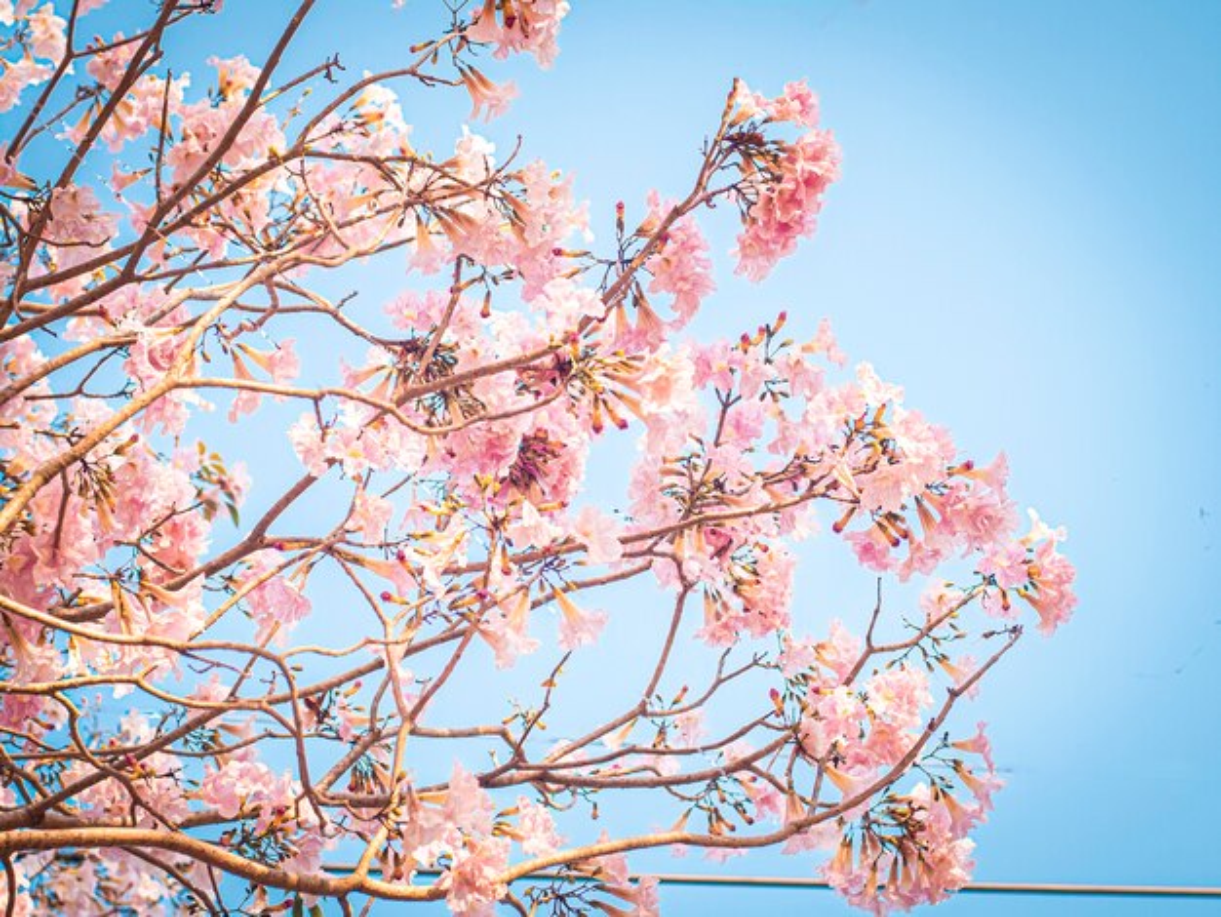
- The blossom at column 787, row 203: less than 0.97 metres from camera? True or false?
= False.
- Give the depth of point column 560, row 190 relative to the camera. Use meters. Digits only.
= 1.97
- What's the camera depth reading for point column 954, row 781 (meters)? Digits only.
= 2.09
